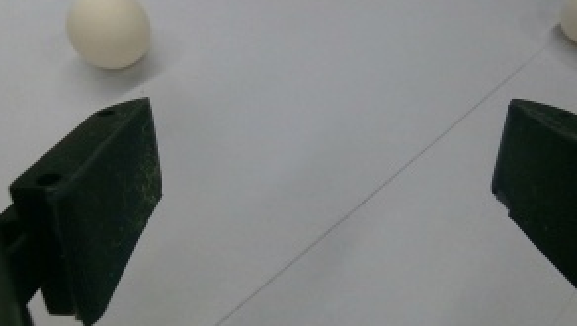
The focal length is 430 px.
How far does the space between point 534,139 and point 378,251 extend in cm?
11.0

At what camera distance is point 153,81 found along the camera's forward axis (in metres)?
0.228

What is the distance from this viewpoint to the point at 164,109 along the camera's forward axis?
21.9 centimetres

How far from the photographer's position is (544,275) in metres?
0.187

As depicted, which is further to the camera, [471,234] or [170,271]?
[471,234]

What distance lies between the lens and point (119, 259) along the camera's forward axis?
0.085m

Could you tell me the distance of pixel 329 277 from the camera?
0.587 ft

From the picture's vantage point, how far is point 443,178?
21.0 centimetres

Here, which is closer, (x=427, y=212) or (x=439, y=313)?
(x=439, y=313)

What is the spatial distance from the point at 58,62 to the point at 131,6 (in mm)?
54

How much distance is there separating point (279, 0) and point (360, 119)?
0.336ft

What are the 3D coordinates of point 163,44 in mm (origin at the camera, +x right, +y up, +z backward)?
(-71, 67, -243)

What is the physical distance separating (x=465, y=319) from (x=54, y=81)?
22.6cm

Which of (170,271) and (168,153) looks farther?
(168,153)

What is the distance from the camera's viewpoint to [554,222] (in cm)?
8.3

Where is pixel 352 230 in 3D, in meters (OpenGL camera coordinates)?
(0.029, -0.030, -0.191)

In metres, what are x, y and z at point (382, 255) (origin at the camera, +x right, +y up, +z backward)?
(0.041, -0.041, -0.186)

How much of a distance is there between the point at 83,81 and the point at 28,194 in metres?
0.175

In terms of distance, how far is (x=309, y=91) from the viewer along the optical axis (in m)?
0.233

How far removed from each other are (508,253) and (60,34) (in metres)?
0.259

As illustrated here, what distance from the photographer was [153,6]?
259mm

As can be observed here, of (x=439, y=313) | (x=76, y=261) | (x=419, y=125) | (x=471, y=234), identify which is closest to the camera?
(x=76, y=261)

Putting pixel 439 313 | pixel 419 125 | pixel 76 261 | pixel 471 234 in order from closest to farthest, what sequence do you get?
pixel 76 261, pixel 439 313, pixel 471 234, pixel 419 125
